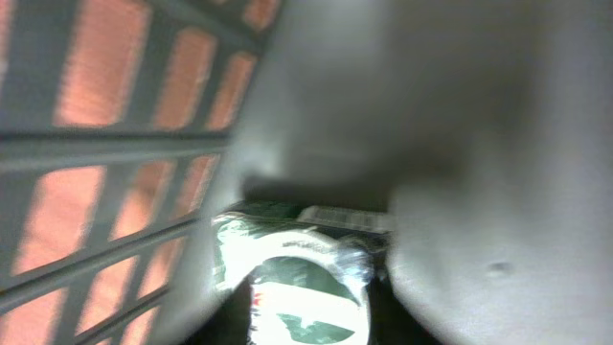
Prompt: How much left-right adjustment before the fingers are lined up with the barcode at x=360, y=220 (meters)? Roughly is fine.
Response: 0.02 m right

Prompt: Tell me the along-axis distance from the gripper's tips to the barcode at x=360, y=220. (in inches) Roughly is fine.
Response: 1 in

